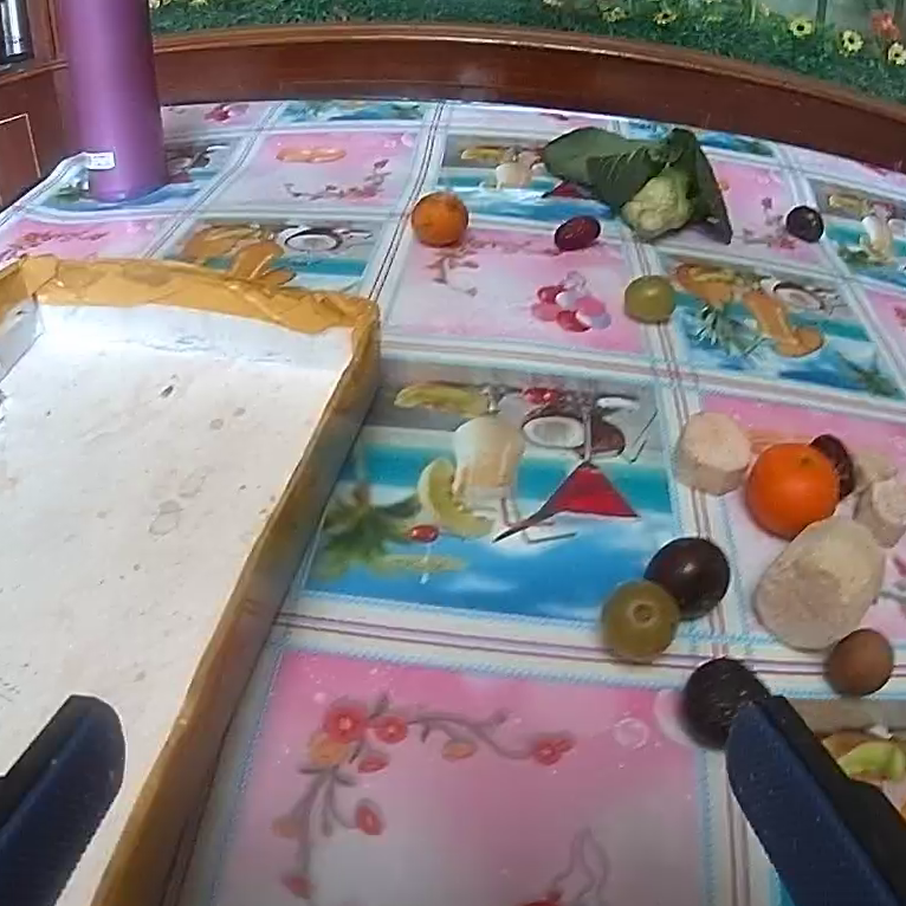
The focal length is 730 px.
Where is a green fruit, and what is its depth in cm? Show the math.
Position in the image: (635, 617)
Endpoints: (610, 648), (666, 592)
Span in the image = √((666 - 610)² + (648 - 592)²) = 79 px
True span ≈ 2.2 cm
Depth = focal length × true span / span in the image = 730 × 2.2 / 79 = 20.3 cm
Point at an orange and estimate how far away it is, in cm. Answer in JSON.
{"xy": [793, 479], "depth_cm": 23.2}
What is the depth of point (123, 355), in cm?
30.9
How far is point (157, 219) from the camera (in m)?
0.43
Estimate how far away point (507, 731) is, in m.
0.19
